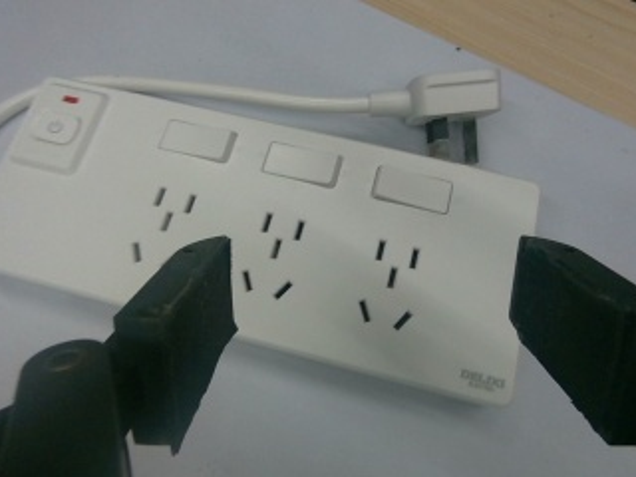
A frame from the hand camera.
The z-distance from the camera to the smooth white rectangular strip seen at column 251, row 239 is 163 mm.
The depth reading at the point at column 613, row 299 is 69 mm.
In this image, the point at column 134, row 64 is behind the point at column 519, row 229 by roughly 62 mm.
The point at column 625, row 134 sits 193 mm from the camera.
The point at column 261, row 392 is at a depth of 167 mm.
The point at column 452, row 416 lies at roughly 160 mm from the camera.
